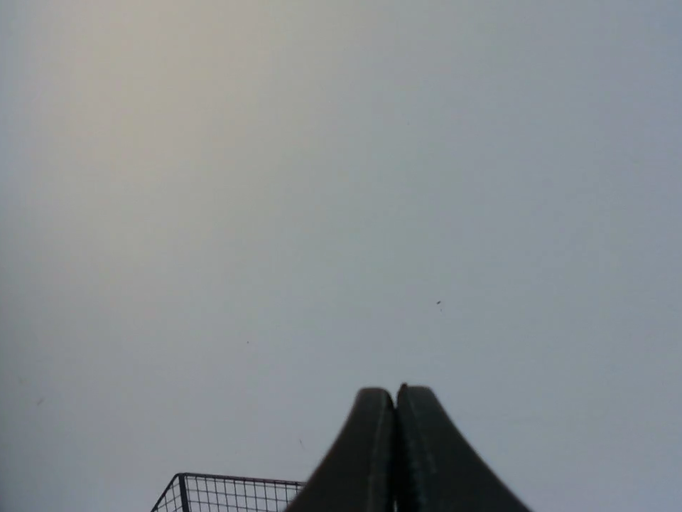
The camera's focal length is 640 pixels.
Prompt: Tell me: the spot at pixel [340, 473] or the spot at pixel [391, 83], which is nearer the camera?
[1] the spot at pixel [340, 473]
[2] the spot at pixel [391, 83]
Response: 1

Prompt: ok so the spot at pixel [204, 120] and the plain wall at pixel [544, 178], which one is further away from the camera in this shot
[1] the plain wall at pixel [544, 178]
[2] the spot at pixel [204, 120]
Response: 2

Prompt: Quick check: how far is the plain wall at pixel [544, 178] from the spot at pixel [339, 345]?
[1] 23.9cm
[2] 13.9cm
Response: 1

Prompt: Distance of the spot at pixel [204, 120] relative to the spot at pixel [165, 385]?
[1] 17.1cm
[2] 10.6cm
[3] 27.5cm
[4] 44.4cm
Response: 3

Prompt: Guess how far the spot at pixel [165, 385] is from the lens.
[1] 32.1cm
[2] 67.9cm
[3] 143.8cm
Response: 2

Prompt: What depth does the camera see the spot at pixel [258, 316] at?
[1] 62.9cm
[2] 114.3cm
Response: 1

Prompt: How far is the spot at pixel [391, 83] located from the spot at pixel [258, 316]?
[1] 25.3cm
[2] 78.1cm
[3] 53.6cm
[4] 36.8cm
Response: 1

Prompt: Straight-line distance, the spot at pixel [340, 473] to the spot at pixel [213, 25]?
[1] 29.9cm
[2] 15.9cm
[3] 56.5cm
Response: 3

